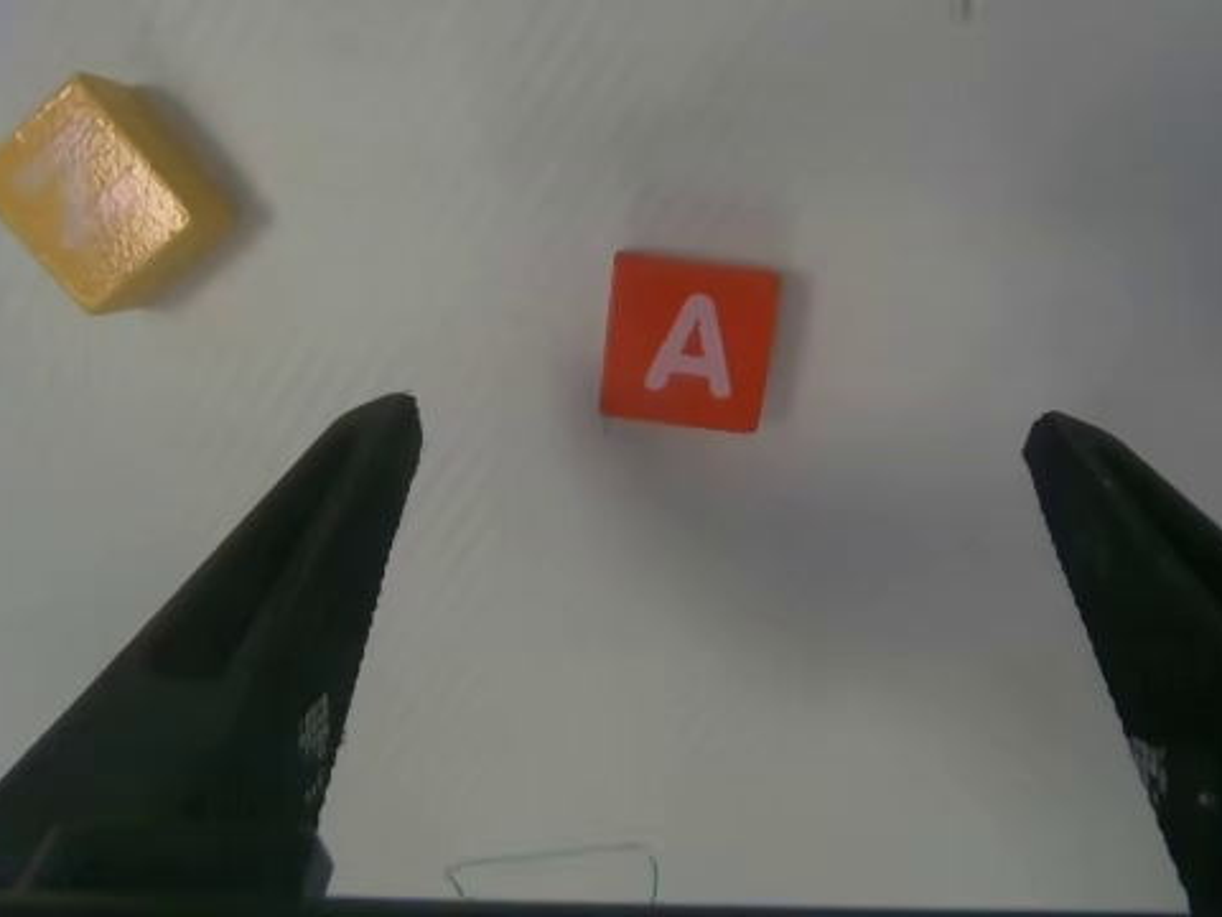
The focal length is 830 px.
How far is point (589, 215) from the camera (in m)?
0.157
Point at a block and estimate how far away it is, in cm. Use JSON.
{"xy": [95, 187], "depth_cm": 14.1}
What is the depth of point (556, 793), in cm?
19.5
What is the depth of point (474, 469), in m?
0.172
